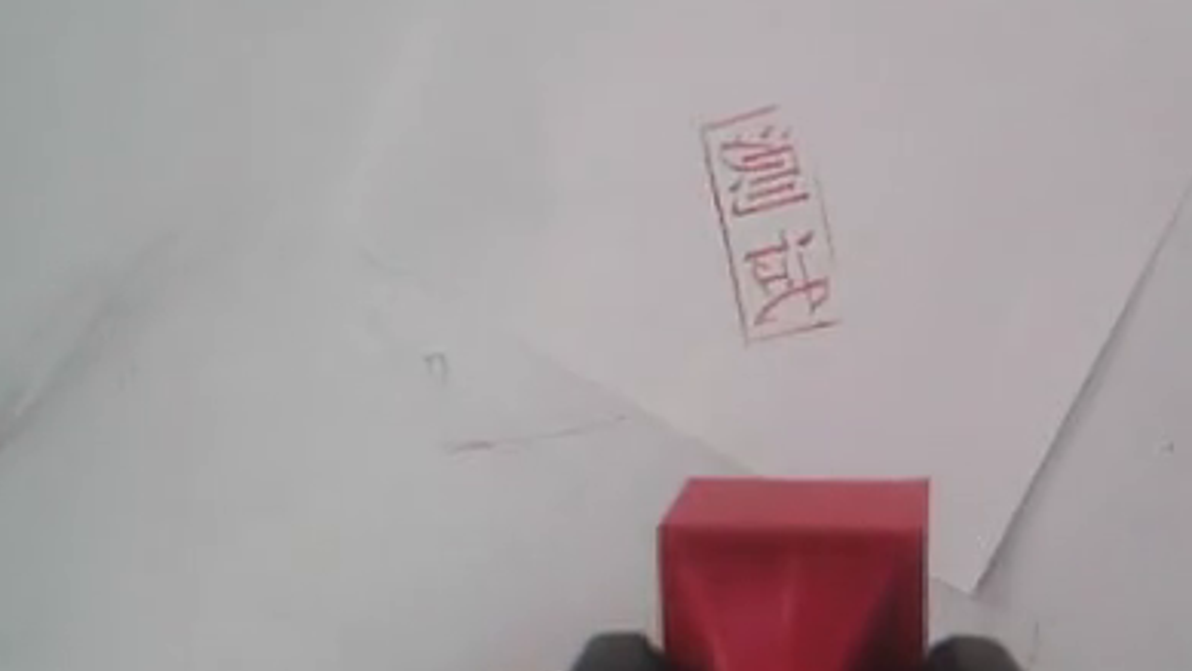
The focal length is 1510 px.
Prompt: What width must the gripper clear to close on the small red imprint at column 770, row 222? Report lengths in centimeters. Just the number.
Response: 2.0

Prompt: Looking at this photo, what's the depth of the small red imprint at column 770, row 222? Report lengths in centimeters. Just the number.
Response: 26.8

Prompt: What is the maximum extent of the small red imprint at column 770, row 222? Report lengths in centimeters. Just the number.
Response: 4.1

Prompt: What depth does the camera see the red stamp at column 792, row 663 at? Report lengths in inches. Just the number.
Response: 4.2

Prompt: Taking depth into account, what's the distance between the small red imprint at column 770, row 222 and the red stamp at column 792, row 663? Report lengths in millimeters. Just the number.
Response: 168

